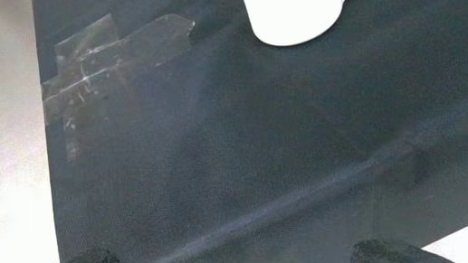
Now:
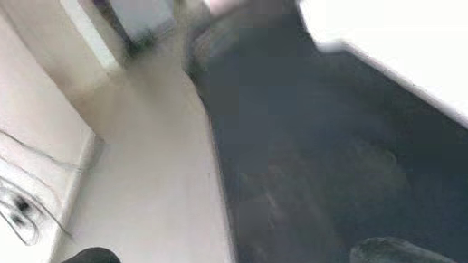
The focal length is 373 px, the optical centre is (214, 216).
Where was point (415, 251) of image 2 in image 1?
on the gripper
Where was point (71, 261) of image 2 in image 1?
on the gripper
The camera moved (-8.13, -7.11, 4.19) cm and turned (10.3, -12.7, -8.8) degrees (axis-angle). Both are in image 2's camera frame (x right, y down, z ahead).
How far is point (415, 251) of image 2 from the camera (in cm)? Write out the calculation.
Match in image 1: it moves with the camera, so can't triangulate
Depth ≈ 8.0 cm
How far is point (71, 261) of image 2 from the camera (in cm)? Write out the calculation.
Match in image 1: it moves with the camera, so can't triangulate
Depth ≈ 8.4 cm
